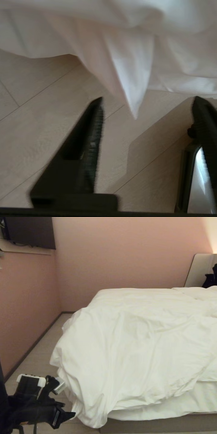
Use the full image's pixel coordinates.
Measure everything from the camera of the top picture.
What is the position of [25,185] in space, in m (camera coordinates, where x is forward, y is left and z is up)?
(0.599, 0.242, -0.226)

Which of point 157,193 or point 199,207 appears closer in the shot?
point 199,207

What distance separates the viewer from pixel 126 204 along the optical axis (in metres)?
0.61

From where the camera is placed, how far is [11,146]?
1.979 feet

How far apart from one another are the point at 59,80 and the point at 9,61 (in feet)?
0.53

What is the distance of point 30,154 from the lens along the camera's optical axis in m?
0.60

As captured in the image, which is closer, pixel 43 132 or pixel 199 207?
pixel 199 207

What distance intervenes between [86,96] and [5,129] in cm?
25.8

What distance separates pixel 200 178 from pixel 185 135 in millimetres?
268

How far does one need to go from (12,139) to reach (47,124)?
113 millimetres

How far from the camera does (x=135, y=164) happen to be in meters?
0.61

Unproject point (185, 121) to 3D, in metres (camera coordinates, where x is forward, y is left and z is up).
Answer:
(0.619, -0.254, -0.044)

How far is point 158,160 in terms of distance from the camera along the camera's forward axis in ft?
2.02

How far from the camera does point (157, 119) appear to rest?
2.030 ft

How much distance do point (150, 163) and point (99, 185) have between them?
0.17 meters

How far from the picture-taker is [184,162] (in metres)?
0.40

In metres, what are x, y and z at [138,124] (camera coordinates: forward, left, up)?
(0.617, -0.096, -0.050)

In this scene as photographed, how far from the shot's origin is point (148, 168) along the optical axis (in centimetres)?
61.3

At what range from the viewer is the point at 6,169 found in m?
0.60

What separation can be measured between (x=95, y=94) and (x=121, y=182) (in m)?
0.29
